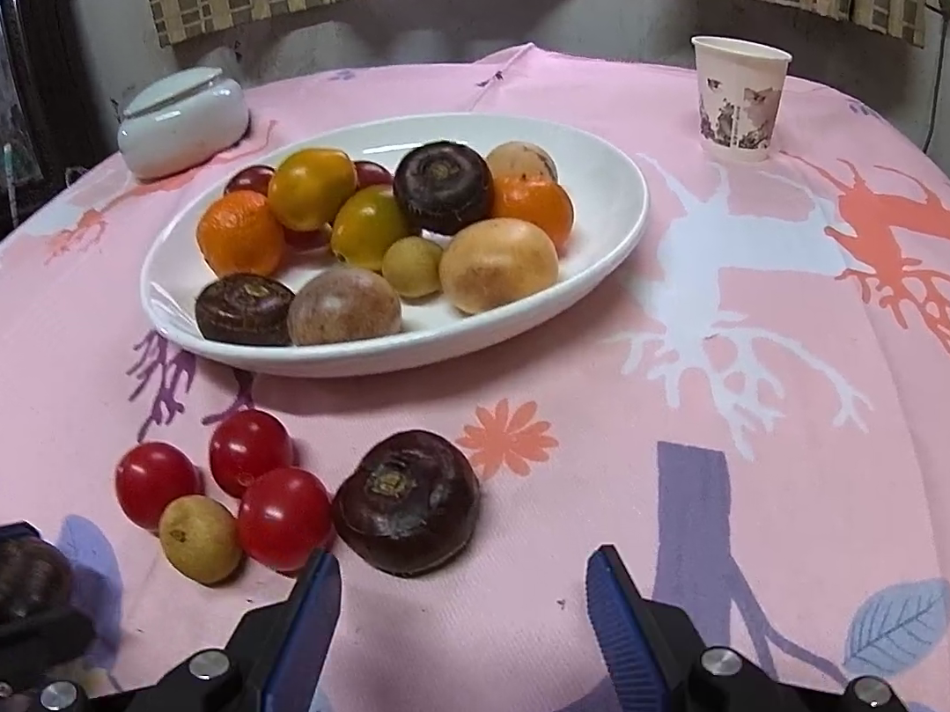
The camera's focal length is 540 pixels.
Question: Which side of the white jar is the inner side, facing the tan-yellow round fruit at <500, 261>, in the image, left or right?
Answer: right

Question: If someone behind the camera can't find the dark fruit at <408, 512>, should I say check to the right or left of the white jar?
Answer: right

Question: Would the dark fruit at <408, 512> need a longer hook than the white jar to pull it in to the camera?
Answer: no

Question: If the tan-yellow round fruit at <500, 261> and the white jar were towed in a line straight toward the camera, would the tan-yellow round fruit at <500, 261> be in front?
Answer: yes

